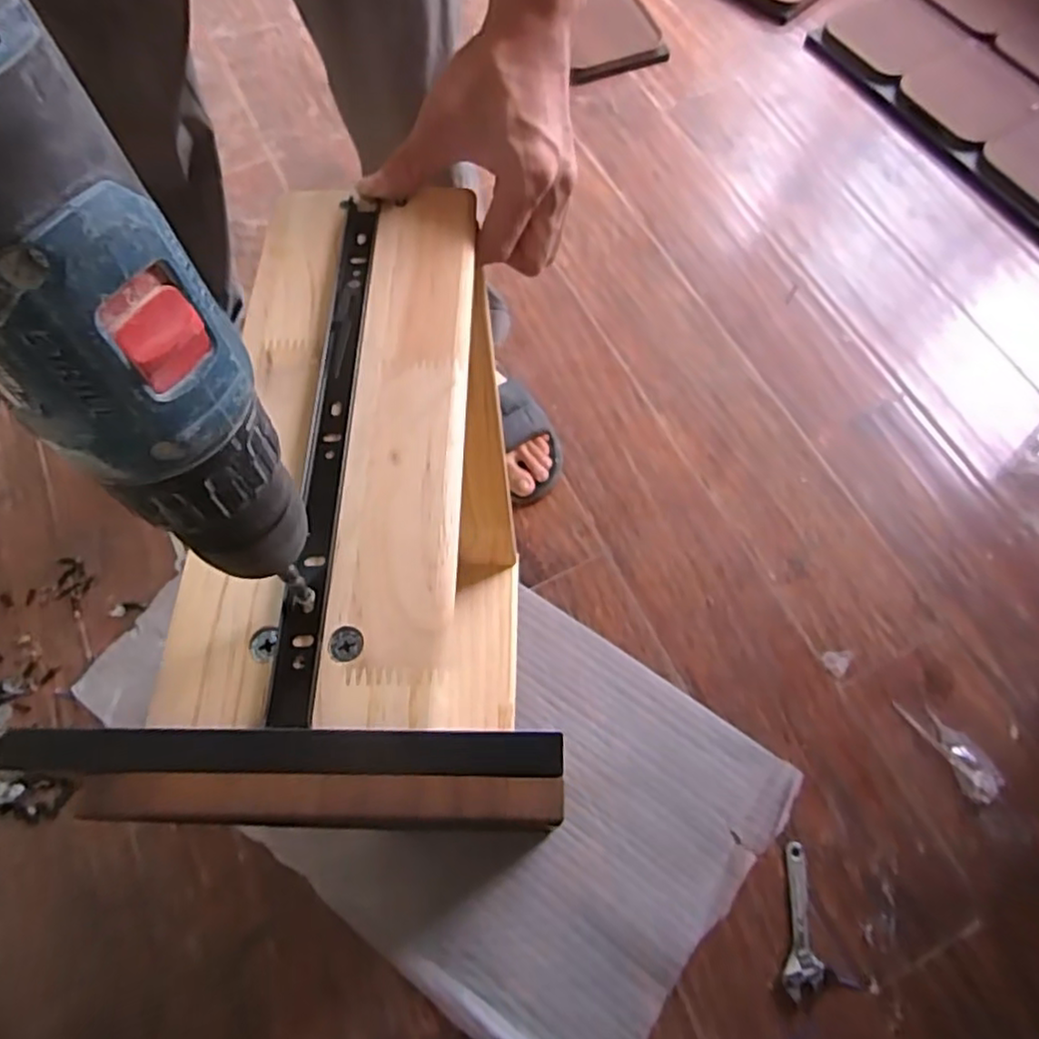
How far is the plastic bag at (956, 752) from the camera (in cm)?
75.3
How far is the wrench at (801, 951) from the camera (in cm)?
69.2
